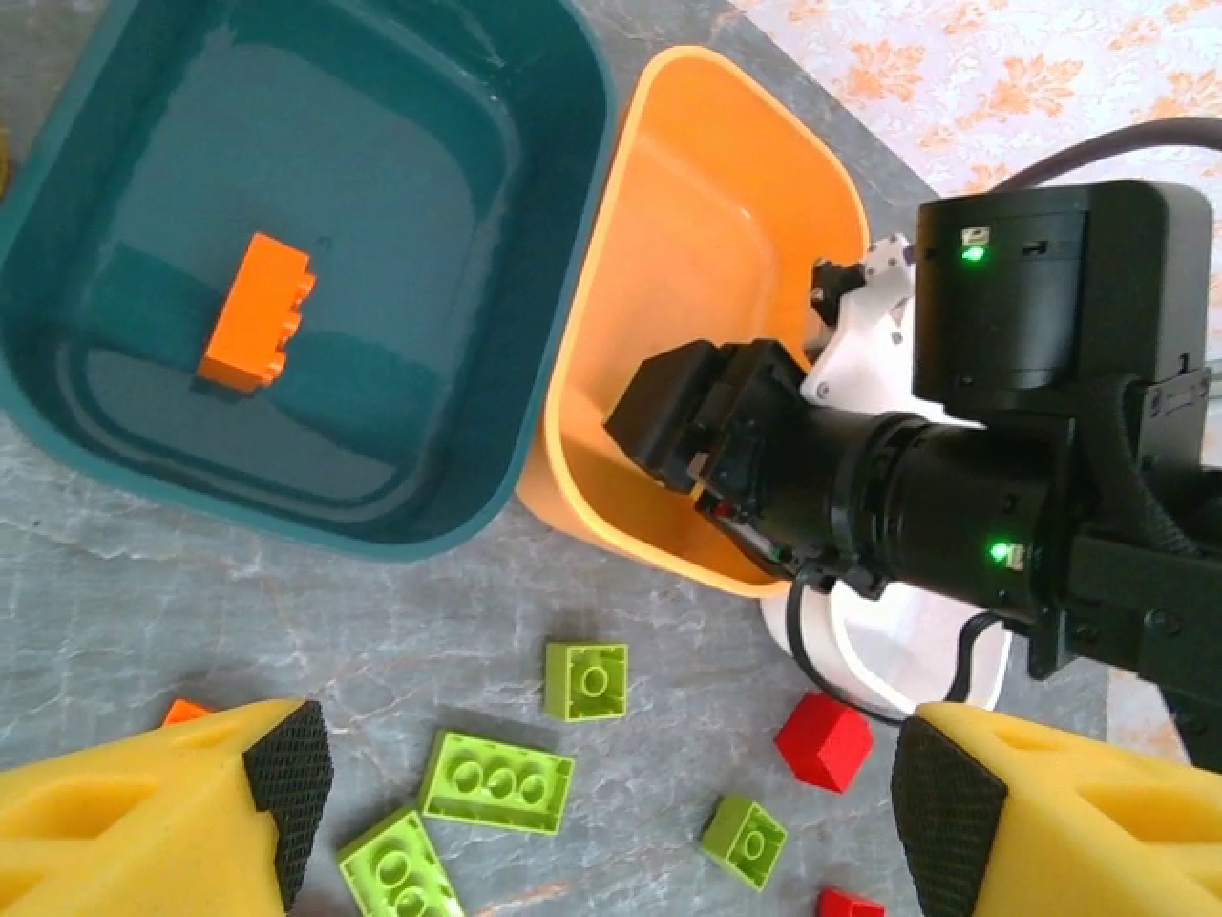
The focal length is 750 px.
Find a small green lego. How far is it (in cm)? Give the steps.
Position in the image: (482, 782)
Edges: (487, 824), (504, 744)
Size in pixels = √((504 − 487)² + (824 − 744)²) = 82 px
True size ≈ 3.2 cm
Depth = focal length × true size / size in pixels = 750 × 3.2 / 82 = 29.3 cm
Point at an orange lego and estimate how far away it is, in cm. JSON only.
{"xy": [260, 316], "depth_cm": 25.6}
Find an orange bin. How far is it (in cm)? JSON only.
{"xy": [728, 199], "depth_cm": 43.5}
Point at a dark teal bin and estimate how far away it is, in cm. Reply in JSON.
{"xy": [413, 142], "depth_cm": 33.0}
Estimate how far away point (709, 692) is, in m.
0.395
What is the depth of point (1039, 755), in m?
0.074
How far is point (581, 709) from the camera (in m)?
0.331
